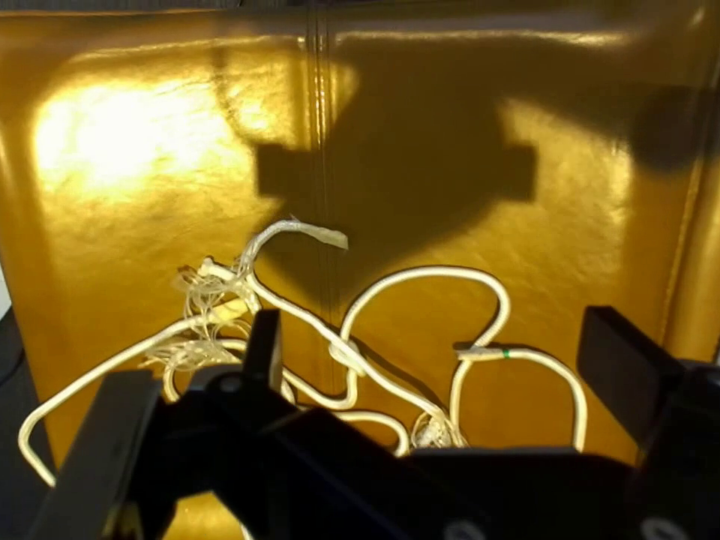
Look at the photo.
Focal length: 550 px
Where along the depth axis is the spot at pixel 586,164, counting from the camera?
I'd say 33.6 cm.

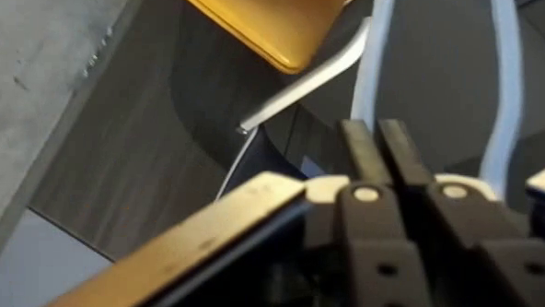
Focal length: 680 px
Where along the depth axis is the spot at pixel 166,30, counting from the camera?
I'd say 155.5 cm.

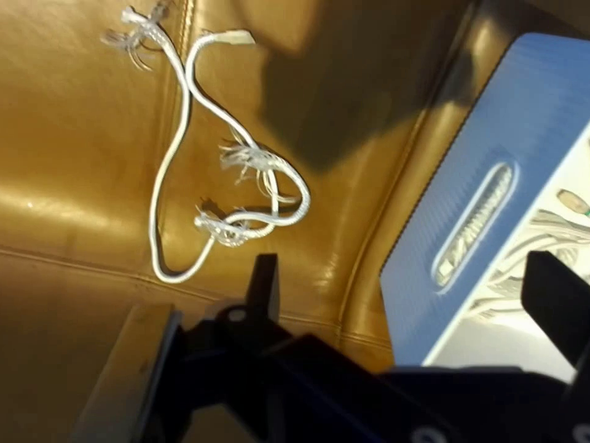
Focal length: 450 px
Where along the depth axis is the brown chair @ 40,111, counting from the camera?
I'd say 40.9 cm.

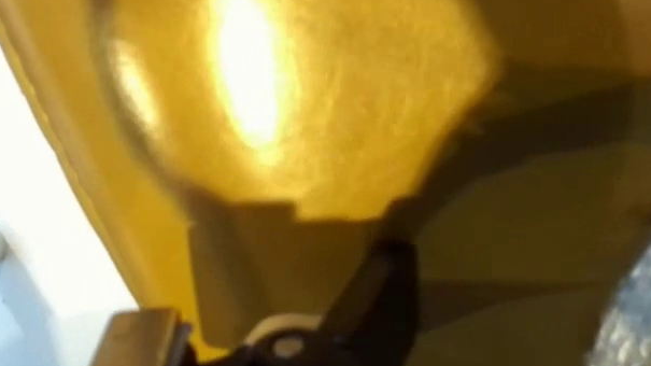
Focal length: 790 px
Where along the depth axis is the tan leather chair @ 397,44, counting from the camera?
I'd say 15.6 cm.

